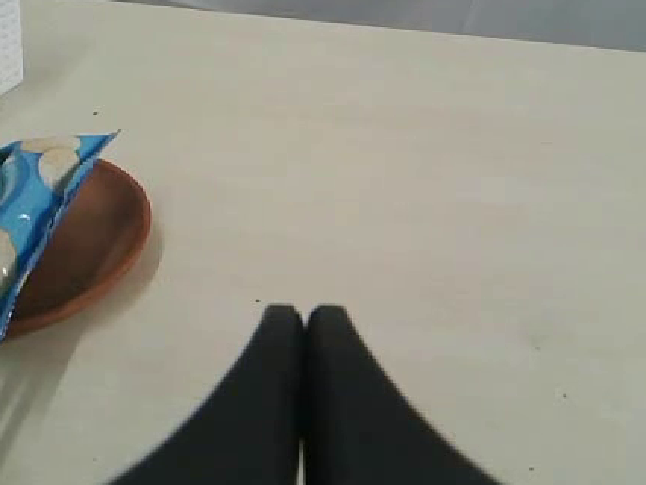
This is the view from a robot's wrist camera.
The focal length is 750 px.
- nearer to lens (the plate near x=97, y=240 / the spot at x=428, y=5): the plate near x=97, y=240
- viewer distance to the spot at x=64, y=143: 0.393 m
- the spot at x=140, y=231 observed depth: 0.398 m
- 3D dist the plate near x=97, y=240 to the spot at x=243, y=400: 0.333 m
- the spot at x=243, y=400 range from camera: 0.087 m
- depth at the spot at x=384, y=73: 0.593 m
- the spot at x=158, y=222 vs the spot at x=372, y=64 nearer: the spot at x=158, y=222
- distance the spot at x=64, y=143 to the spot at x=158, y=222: 0.069 m
